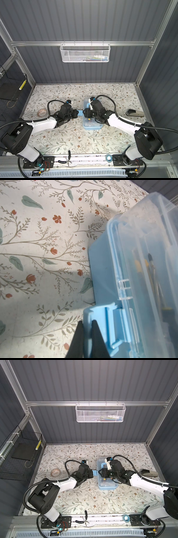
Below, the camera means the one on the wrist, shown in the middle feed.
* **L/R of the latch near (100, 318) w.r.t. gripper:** right
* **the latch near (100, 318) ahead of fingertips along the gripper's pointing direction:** 1.1 cm
